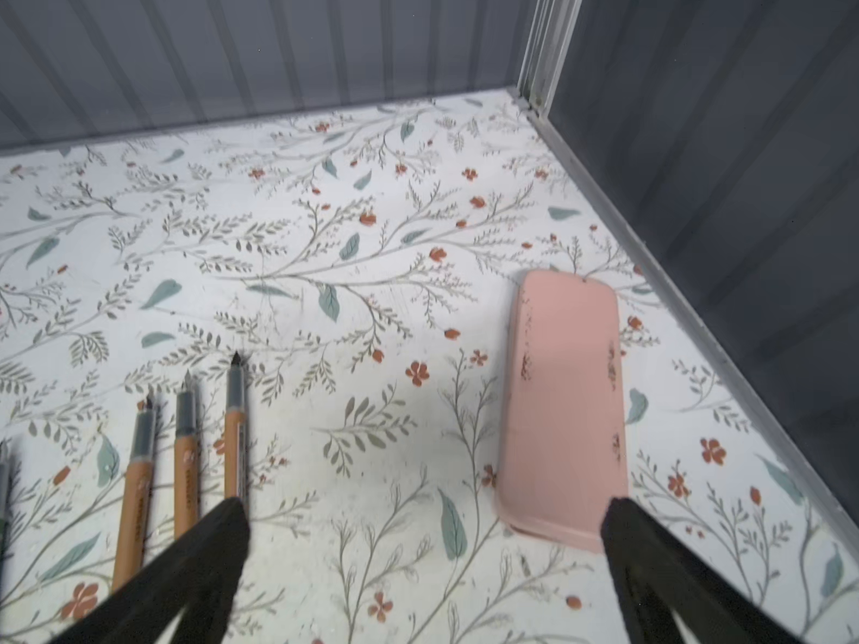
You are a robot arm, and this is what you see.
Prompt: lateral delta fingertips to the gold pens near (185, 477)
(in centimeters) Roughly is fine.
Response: 14 centimetres to the left

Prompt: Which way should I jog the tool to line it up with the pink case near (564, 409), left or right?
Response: right

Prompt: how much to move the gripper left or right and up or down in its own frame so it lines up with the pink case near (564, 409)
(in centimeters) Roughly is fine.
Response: 8 centimetres to the right / 6 centimetres down

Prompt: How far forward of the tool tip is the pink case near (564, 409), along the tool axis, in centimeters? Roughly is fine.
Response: 11 centimetres

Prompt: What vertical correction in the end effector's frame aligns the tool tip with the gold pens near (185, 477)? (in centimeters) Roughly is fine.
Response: 9 centimetres down

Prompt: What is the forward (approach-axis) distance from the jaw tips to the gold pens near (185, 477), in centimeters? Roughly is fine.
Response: 9 centimetres

